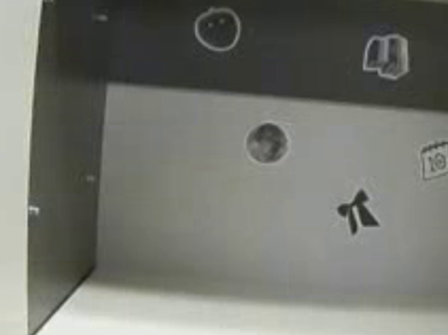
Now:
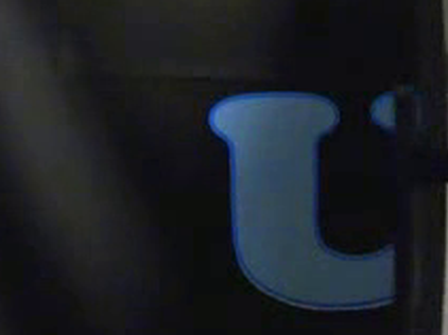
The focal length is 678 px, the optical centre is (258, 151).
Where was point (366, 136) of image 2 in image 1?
hidden
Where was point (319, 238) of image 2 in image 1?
hidden
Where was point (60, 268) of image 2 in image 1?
out of view
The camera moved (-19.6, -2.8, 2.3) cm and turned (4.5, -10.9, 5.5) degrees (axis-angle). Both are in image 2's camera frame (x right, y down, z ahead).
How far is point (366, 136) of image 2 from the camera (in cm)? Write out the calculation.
Same point in image 1: hidden, so can't triangulate
Depth: about 85.3 cm
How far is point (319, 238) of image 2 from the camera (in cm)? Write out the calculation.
Same point in image 1: hidden, so can't triangulate
Depth: about 87.0 cm
